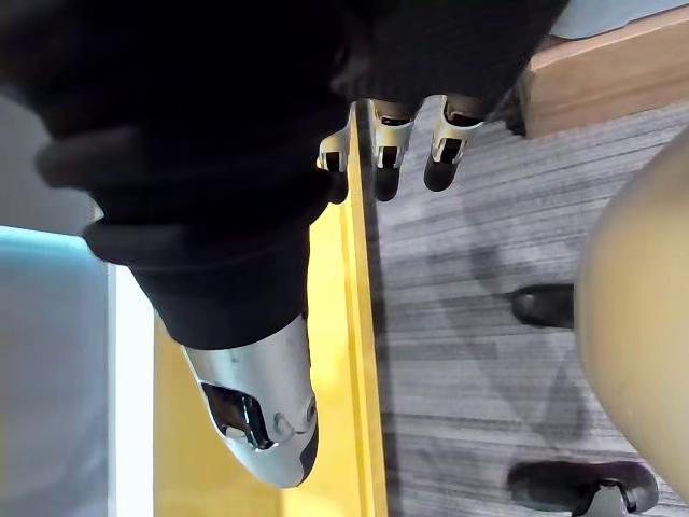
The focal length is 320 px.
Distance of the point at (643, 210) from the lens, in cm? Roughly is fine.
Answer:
about 12 cm
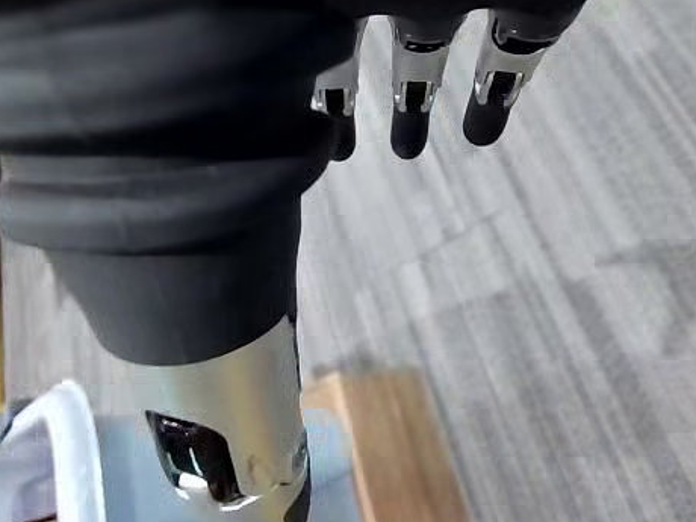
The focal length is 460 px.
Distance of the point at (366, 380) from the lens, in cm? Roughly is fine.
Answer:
about 60 cm
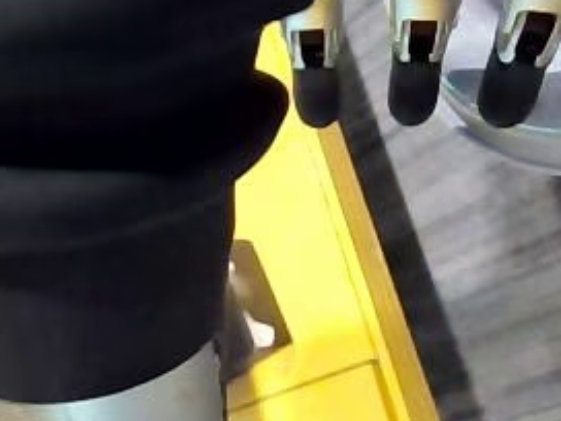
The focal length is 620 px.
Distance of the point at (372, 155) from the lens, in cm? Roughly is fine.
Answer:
about 75 cm
